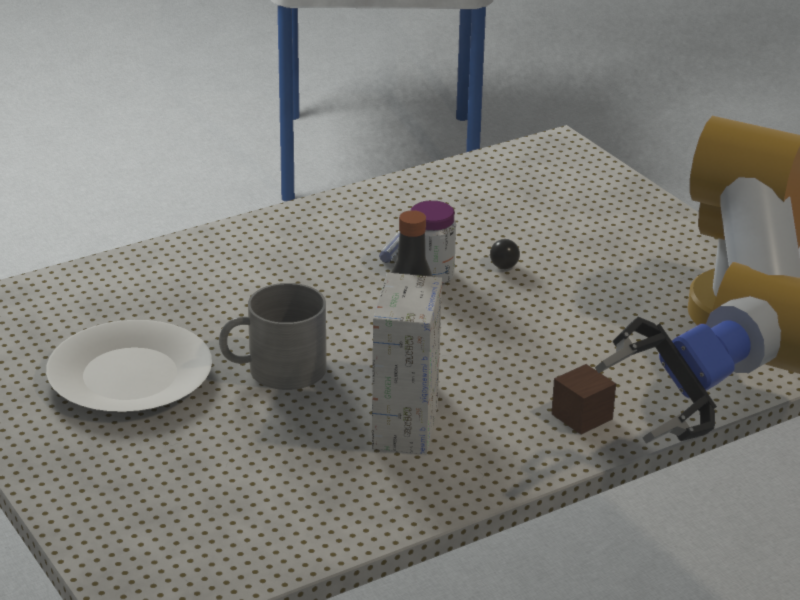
Has the mug at (283, 336) got more than 450 cm of space between it and the camera?
no
depth check: the block at (583, 399) vs the spot at (39, 105), which is farther
Answer in a sentence.
The farther one is the spot at (39, 105).
If I'm looking through this camera, how far away is the box at (406, 362)? Round it. Tell me briefly.
Approximately 201 cm.
whether the spot at (512, 265) is farther from the viewer than the spot at (382, 402)
yes
Where along the depth axis is the plate at (129, 365), counting from the camera? Round it. Tell me briefly.
Maybe 221 cm.
